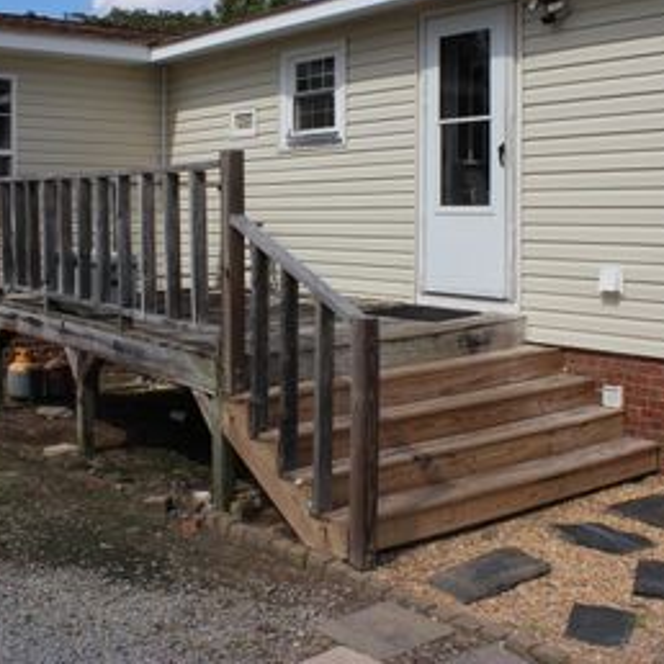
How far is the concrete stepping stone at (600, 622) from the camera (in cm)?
369.1
